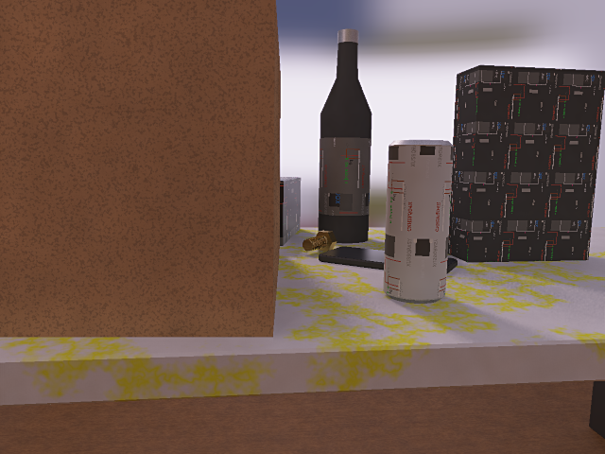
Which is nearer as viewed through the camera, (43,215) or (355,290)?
(43,215)

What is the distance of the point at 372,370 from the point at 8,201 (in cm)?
25.2

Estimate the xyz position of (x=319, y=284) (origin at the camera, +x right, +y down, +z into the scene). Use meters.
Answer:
(0.017, 0.055, 0.454)

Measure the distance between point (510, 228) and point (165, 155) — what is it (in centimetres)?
43.0

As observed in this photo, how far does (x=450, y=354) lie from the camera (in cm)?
30.7

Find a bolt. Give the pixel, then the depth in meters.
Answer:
[320, 241], 0.608 meters

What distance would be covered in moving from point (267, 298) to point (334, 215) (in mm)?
384

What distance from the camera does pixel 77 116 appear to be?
292 mm

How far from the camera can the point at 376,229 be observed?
0.836 meters

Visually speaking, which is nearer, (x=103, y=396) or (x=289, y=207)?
(x=103, y=396)

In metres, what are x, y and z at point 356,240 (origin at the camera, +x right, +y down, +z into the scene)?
(0.079, 0.020, 0.689)

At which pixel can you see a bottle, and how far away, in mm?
(345, 149), 668 mm

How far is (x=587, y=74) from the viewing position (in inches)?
21.77

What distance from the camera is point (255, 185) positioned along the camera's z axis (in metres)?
0.301

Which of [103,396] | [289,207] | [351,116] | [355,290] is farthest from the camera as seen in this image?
[289,207]

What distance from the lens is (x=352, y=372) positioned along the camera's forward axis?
301 mm

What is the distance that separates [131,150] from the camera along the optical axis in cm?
29.6

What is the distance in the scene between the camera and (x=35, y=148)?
0.294 metres

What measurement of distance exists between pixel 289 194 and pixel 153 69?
420mm
